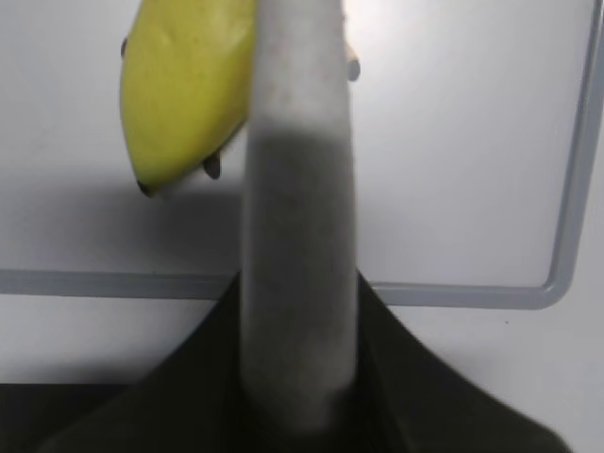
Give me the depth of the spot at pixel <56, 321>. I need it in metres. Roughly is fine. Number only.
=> 0.15
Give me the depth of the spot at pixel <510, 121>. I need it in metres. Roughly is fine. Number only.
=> 0.14
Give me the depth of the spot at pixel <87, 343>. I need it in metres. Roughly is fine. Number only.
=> 0.15
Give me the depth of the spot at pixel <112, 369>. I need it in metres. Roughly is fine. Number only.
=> 0.15
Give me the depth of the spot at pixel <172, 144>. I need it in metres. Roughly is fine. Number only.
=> 0.11
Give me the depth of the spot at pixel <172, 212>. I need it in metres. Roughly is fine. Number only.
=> 0.14
